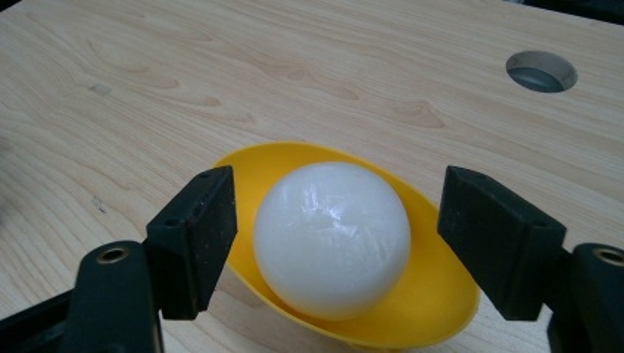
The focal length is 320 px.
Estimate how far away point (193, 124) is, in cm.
25.2
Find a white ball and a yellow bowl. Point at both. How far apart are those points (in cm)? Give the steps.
White ball: pixel (331, 230), depth ~ 12.4 cm
Yellow bowl: pixel (427, 308), depth ~ 12.8 cm
Gap in the image plane ~ 5.0 cm
Depth gap = 12.8 - 12.4 = 0.4 cm
Total distance = sqrt(gap in the image plane**2 + depth gap**2) = sqrt(5.0**2 + 0.4**2) = 5.0 cm
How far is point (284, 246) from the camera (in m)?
0.12
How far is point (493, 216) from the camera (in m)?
0.08
